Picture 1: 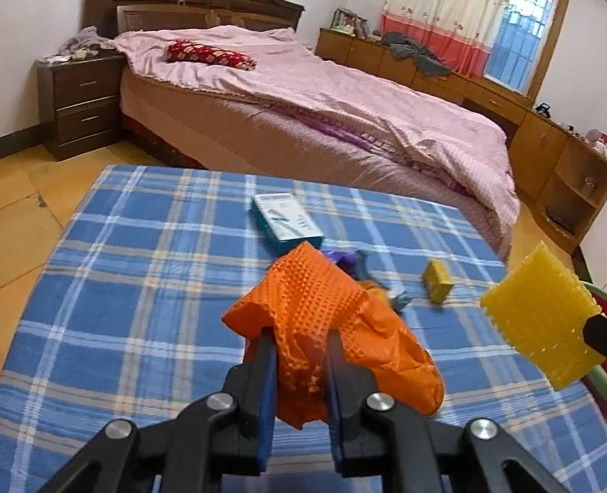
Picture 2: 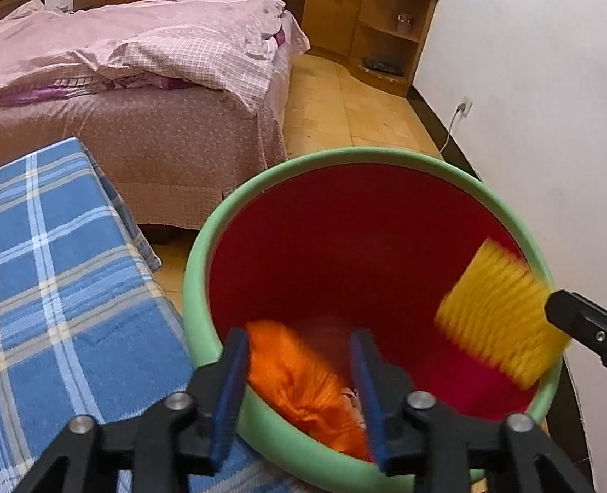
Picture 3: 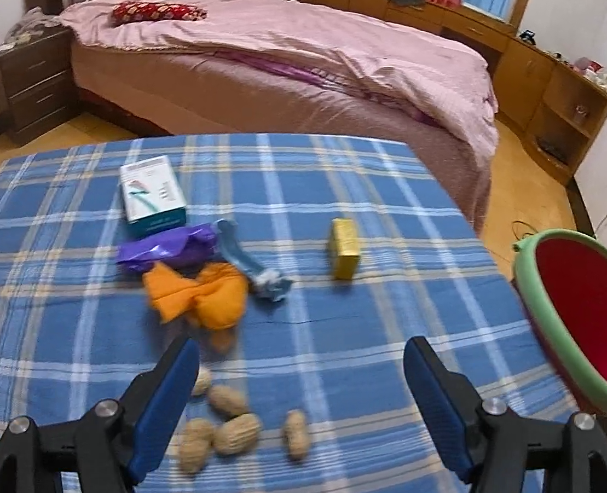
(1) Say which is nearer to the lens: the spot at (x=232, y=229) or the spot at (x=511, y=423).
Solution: spot at (x=511, y=423)
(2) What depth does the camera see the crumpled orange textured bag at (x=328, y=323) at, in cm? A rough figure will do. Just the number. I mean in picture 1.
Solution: 12
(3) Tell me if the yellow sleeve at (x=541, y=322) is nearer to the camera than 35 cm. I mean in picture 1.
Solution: Yes
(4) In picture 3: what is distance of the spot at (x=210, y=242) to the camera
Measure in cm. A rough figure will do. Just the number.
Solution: 23
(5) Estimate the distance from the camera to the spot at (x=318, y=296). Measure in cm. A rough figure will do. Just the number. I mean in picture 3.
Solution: 25
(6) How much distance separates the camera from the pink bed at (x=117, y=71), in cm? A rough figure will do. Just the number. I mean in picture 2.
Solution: 57
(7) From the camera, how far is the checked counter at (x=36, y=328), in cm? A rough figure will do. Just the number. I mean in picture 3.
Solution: 18
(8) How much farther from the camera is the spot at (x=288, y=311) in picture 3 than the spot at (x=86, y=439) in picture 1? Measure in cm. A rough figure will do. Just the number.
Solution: 8
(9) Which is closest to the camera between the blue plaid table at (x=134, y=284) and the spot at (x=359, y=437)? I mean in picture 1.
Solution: spot at (x=359, y=437)
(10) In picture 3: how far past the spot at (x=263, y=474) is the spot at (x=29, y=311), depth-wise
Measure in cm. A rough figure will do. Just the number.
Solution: 3
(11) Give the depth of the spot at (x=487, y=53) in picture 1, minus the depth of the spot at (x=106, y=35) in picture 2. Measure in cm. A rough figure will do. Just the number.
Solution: 178
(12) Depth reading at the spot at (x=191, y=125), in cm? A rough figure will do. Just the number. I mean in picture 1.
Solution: 129
